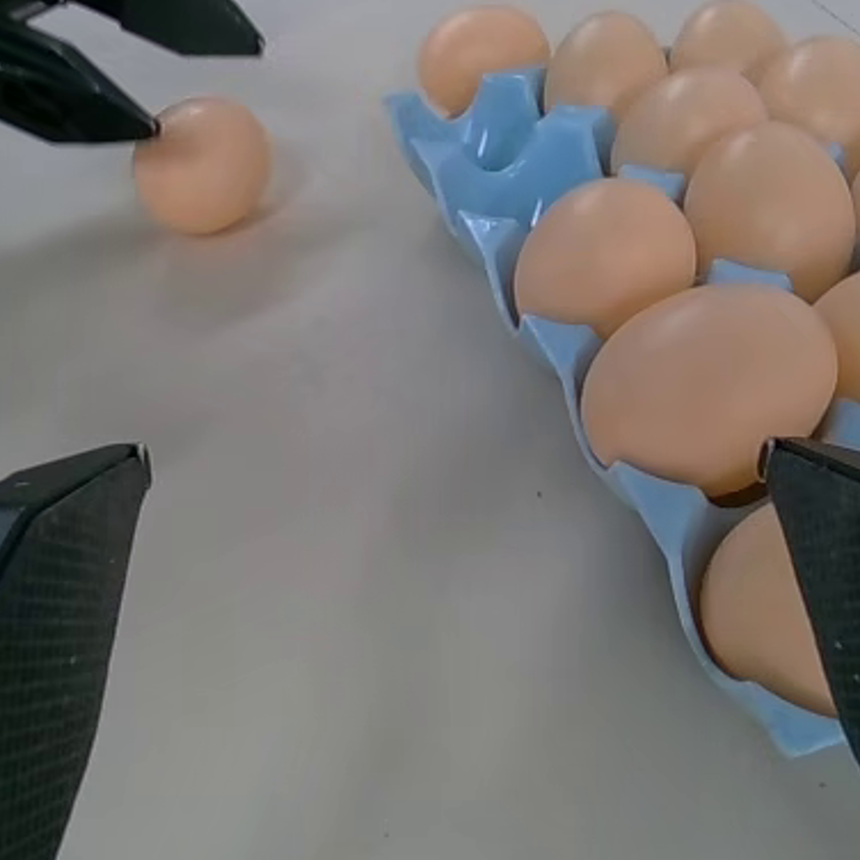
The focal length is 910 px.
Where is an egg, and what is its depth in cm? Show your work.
Location: (719, 369)
Edge pixels: (603, 350), (822, 415)
Span in pixels = √((822 − 603)² + (415 − 350)²) = 228 px
True span ≈ 4.4 cm
Depth = focal length × true span ÷ span in pixels = 910 × 4.4 ÷ 228 = 17.6 cm
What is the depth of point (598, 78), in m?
0.292
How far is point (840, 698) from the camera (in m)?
0.088
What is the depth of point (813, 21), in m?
0.415
